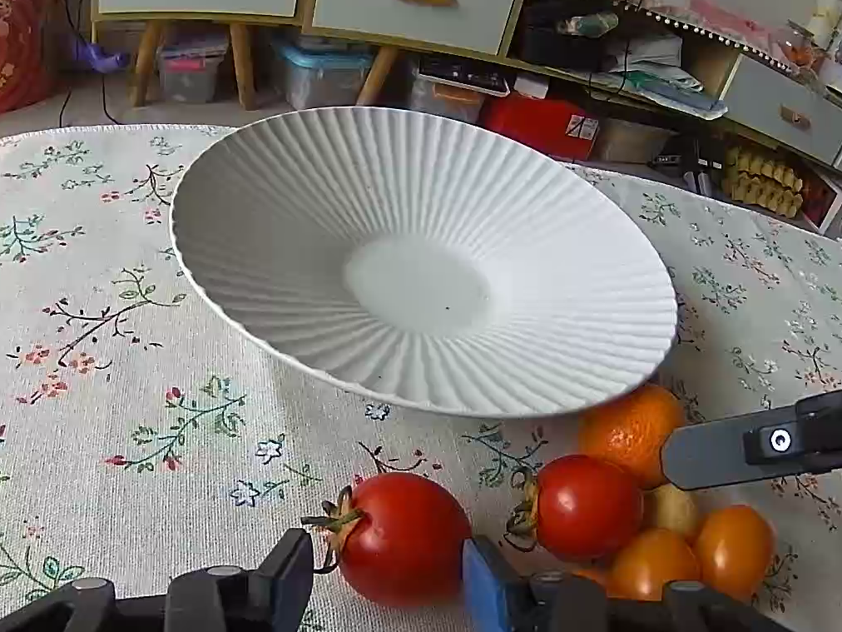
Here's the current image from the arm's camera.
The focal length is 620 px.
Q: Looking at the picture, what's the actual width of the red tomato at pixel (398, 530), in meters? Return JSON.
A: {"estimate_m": 0.037}
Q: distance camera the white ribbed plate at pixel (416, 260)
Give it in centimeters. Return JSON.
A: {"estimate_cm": 27.8}
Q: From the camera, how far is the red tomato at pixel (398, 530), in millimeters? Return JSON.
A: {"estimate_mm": 158}
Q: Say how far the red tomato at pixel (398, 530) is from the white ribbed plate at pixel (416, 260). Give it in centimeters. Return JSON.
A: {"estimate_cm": 15.5}
